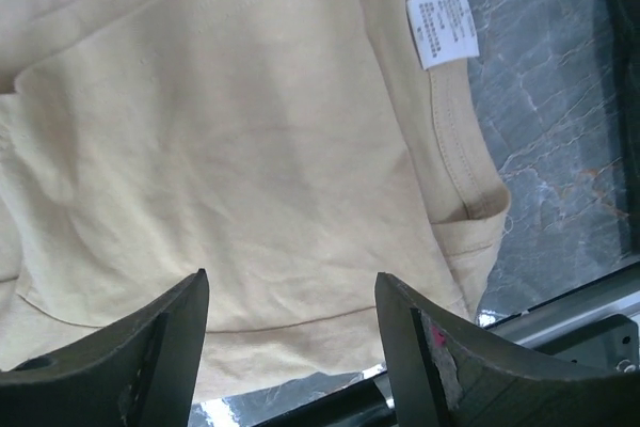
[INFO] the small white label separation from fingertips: 0.134 m.
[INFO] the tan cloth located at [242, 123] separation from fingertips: 0.077 m.
